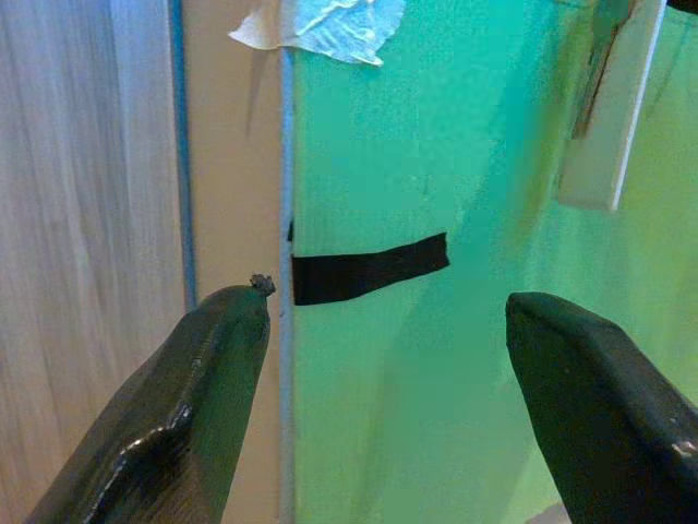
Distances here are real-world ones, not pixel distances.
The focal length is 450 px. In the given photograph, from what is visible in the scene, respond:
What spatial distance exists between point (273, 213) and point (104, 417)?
98 mm

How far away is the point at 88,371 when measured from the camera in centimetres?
31.7

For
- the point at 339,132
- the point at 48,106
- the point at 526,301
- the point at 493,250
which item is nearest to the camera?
the point at 526,301

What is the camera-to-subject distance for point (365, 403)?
18.7 cm

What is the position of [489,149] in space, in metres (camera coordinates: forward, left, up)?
(0.176, -0.056, 0.046)

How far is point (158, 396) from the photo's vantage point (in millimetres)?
61

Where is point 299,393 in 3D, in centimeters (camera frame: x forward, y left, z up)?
(17.0, 1.9, -5.0)

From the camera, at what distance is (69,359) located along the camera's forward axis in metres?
0.308

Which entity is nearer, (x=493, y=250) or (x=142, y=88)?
(x=493, y=250)

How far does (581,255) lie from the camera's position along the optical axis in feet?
0.749

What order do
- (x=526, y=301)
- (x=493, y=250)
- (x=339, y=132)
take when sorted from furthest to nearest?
(x=493, y=250) → (x=339, y=132) → (x=526, y=301)

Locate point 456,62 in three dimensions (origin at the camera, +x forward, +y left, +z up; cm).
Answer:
(15.7, -3.8, 7.2)

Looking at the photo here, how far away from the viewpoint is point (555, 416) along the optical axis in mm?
79

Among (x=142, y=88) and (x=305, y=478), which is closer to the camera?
(x=305, y=478)

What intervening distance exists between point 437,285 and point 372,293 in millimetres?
32

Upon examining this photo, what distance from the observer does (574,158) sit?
19.2 centimetres

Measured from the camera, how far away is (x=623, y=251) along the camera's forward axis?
0.247m

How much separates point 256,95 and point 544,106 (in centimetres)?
11.8

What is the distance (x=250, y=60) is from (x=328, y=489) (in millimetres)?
175

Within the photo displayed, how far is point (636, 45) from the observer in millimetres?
165

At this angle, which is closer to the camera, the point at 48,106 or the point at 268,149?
the point at 268,149

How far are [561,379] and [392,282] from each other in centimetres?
10.0

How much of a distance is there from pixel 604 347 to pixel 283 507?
166 mm
